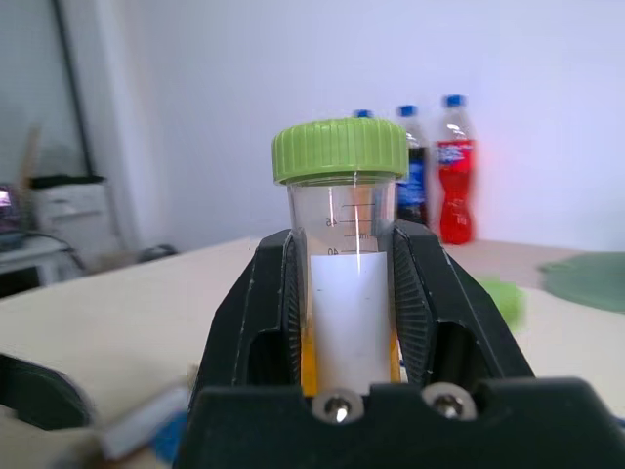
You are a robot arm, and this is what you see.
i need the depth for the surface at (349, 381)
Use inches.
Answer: Roughly 3.6 in
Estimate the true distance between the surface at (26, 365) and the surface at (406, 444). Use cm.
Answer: Roughly 21.7 cm
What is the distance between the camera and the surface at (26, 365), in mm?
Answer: Roughly 194 mm
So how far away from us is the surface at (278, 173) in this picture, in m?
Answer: Roughly 0.090 m
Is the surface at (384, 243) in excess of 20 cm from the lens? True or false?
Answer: False
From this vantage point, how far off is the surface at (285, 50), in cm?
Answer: Roughly 89.7 cm
